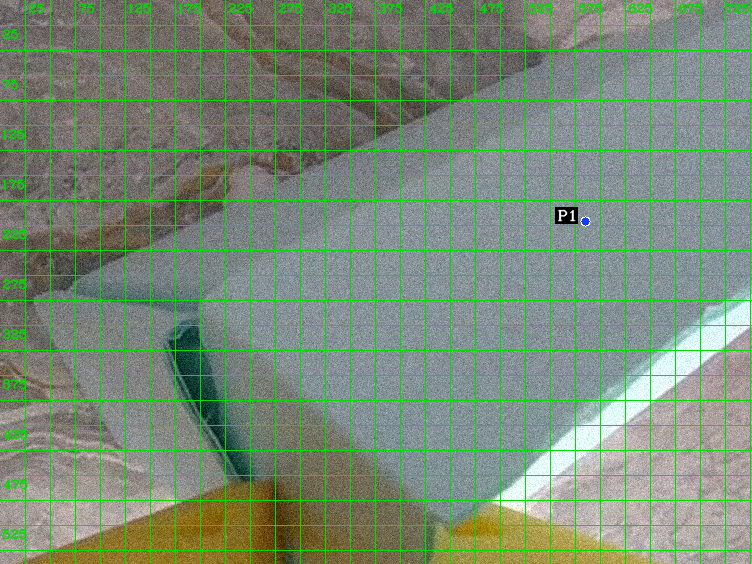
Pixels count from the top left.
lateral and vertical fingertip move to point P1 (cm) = 3.1 right; 2.7 up
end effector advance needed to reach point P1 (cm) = 2.4
